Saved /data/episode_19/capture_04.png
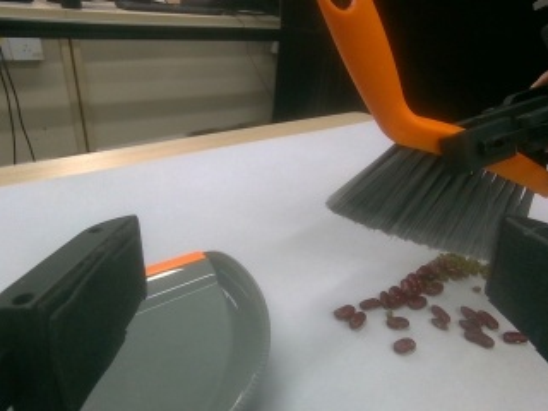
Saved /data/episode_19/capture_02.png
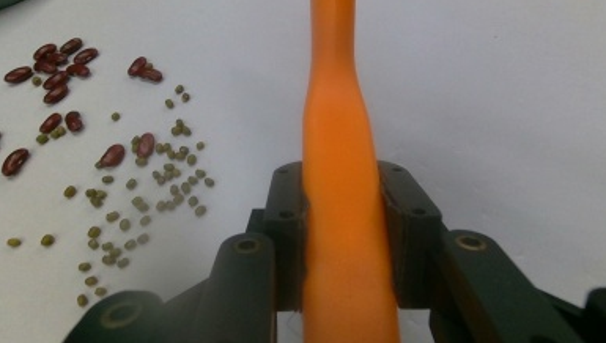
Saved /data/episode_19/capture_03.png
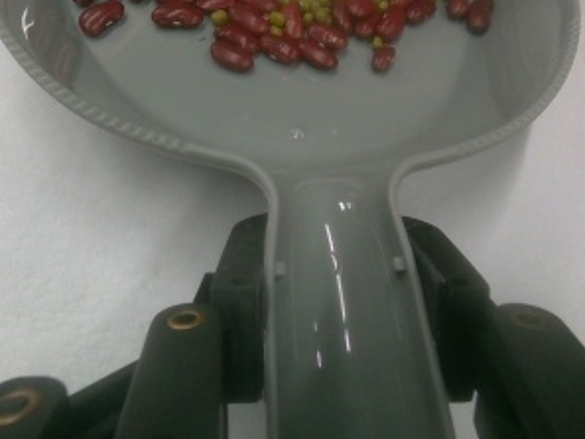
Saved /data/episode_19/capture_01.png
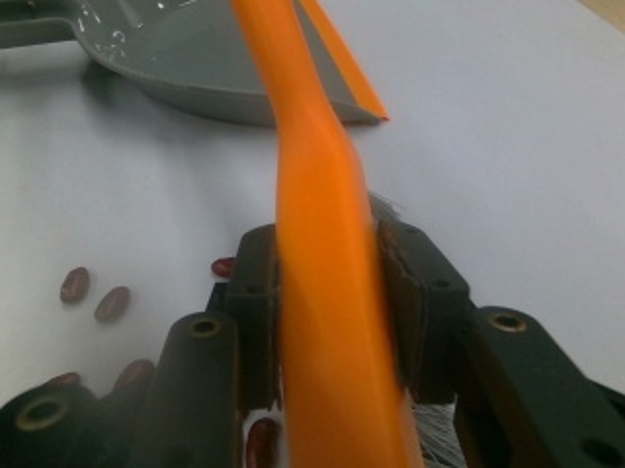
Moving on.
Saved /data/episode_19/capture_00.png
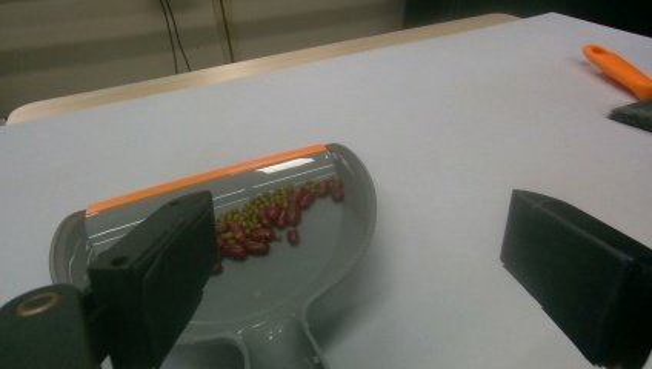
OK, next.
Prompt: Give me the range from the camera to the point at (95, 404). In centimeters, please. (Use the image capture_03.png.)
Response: 6.2 cm

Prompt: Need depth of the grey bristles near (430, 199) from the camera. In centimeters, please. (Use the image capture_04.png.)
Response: 22.9 cm

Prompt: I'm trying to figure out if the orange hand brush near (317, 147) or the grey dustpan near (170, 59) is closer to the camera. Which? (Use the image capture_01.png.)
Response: the orange hand brush

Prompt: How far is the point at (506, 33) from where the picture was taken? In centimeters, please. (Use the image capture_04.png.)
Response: 89.2 cm

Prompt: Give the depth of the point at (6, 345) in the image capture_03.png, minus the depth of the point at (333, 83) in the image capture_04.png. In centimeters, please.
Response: -140.2 cm

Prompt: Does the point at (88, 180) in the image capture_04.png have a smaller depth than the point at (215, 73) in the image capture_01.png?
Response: no

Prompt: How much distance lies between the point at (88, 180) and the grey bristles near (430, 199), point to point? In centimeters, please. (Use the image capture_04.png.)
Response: 32.5 cm

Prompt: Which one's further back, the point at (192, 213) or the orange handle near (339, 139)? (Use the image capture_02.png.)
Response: the point at (192, 213)

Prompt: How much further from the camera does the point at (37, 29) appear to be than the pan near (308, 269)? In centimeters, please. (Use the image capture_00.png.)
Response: 83.4 cm

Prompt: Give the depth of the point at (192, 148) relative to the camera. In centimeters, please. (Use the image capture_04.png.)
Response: 53.4 cm

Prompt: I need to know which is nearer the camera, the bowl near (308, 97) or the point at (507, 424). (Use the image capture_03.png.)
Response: the point at (507, 424)

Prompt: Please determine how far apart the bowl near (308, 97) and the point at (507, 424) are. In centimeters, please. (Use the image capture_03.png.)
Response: 12.8 cm

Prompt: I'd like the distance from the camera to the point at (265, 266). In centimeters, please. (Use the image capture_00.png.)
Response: 19.0 cm

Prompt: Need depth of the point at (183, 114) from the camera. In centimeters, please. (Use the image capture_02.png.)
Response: 19.8 cm

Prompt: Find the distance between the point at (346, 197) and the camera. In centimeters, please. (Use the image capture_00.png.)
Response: 22.3 cm

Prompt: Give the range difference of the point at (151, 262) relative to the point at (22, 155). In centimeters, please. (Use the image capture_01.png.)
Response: -3.4 cm

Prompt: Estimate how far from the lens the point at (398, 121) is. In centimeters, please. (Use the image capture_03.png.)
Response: 15.8 cm

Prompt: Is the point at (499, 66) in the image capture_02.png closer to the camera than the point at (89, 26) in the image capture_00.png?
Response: yes

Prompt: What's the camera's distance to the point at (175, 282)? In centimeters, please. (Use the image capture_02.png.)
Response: 15.1 cm

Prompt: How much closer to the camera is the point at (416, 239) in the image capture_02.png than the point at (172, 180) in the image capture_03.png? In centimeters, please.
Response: 5.7 cm

